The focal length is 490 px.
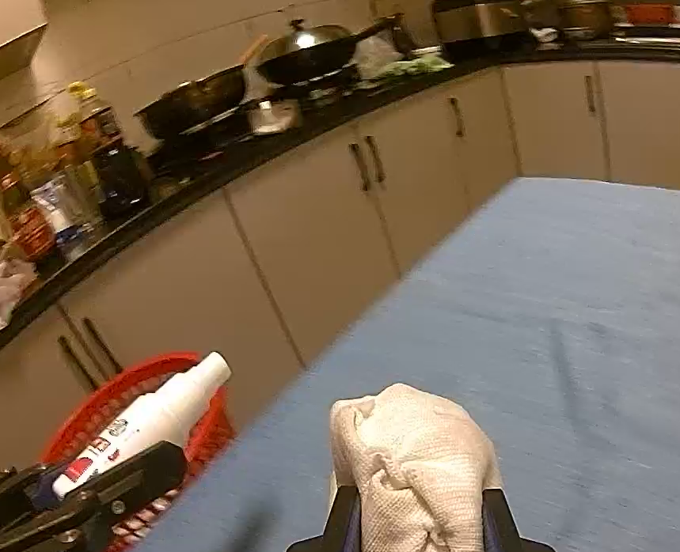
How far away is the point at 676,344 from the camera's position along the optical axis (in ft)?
0.81

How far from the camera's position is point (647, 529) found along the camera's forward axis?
0.518 feet

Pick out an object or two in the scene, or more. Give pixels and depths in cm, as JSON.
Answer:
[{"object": "bottle", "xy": [163, 414], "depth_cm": 18.4}, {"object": "balled-up white cloth wad", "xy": [416, 501], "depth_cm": 10.3}]

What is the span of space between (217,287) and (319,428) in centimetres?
71.4

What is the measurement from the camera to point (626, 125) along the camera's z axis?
1313 millimetres

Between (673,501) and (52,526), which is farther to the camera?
(673,501)

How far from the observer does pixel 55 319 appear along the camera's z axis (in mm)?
734

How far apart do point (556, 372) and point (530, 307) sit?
0.07 metres

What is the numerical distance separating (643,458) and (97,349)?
2.767 ft

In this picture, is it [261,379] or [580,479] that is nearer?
[580,479]

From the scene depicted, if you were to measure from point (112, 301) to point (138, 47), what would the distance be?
33.77 inches

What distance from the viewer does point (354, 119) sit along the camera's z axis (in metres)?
1.15

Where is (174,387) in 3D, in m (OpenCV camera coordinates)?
(-0.072, 0.045, 0.198)

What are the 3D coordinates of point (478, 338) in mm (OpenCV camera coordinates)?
(92, 41, 313)

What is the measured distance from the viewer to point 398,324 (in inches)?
14.04

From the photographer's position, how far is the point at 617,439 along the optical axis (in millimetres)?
206

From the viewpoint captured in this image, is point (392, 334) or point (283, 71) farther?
point (283, 71)

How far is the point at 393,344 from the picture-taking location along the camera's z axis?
33.7 cm
